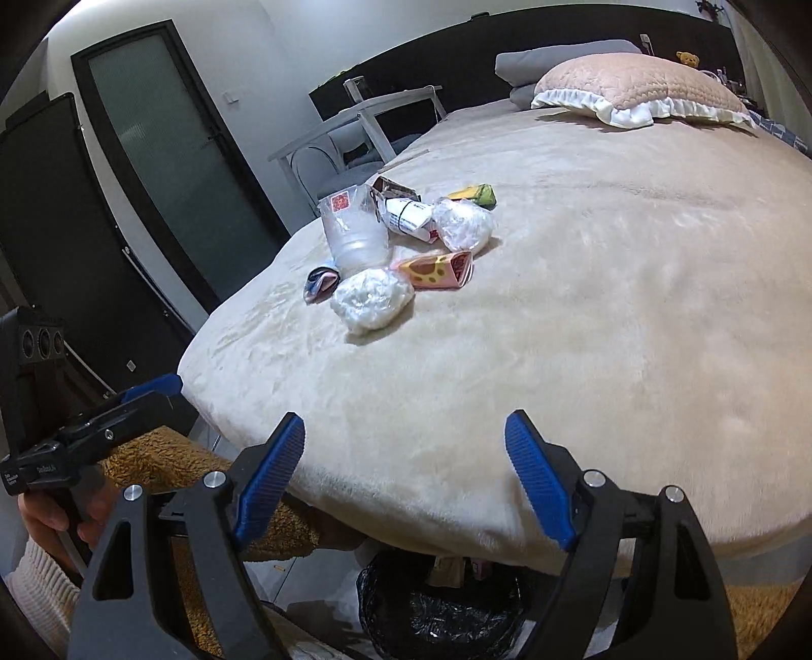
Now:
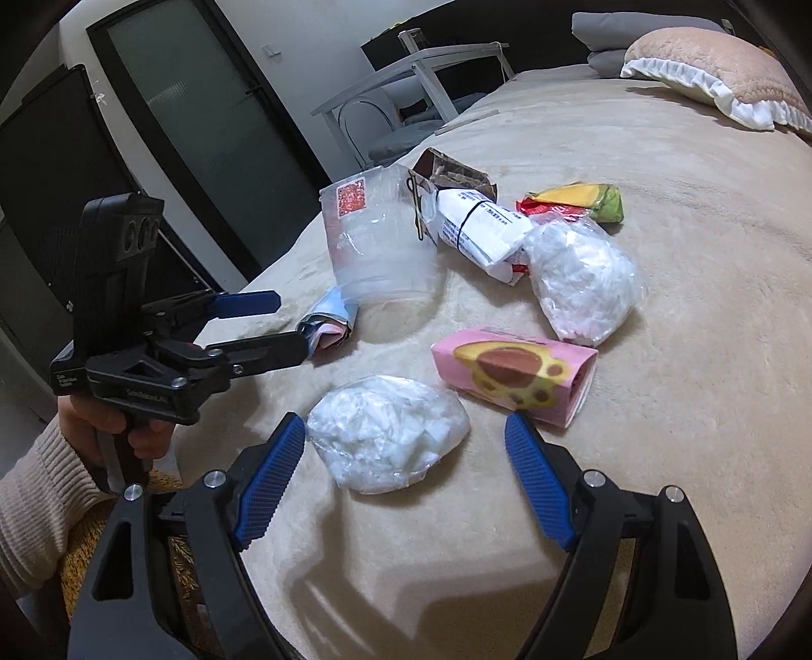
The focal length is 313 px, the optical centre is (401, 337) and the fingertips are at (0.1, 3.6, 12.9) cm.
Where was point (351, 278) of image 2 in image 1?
[341, 245]
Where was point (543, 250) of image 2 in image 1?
[439, 213]
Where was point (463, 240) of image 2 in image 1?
[401, 222]
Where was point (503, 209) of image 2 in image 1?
[422, 203]
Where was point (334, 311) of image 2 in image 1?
[330, 266]
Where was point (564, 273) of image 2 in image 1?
[450, 221]
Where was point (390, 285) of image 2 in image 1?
[363, 248]
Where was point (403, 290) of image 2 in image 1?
[370, 255]
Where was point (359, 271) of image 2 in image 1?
[347, 240]
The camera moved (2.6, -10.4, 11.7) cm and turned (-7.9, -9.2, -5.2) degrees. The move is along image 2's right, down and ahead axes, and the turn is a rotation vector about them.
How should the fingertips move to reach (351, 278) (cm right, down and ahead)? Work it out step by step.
Same point in image 1: (341, 245)
Lens distortion: too large to triangulate
Depth ≈ 16.9 cm
Right of the camera = (x - centre x) * depth / focal length = (351 - 401) * 16.9 / 313 = -2.7 cm
Down from the camera = (y - centre y) * depth / focal length = (278 - 337) * 16.9 / 313 = -3.2 cm
From the fingertips = (right, down, depth) - fingertips = (-2.7, -3.2, 16.9) - (0.1, 3.6, 12.9) = (-2.8, -6.8, 4.0) cm
Would the fingertips close on that exact spot? no
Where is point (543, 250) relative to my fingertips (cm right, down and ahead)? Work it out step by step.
Same point in image 1: (439, 213)
Lens distortion: too large to triangulate
Depth ≈ 12.2 cm
Right of the camera ≈ 6.1 cm
Down from the camera ≈ -3.8 cm
From the fingertips = (right, down, depth) - fingertips = (6.1, -3.8, 12.2) - (0.1, 3.6, 12.9) = (6.0, -7.4, -0.7) cm
Would the fingertips close on that exact spot? no
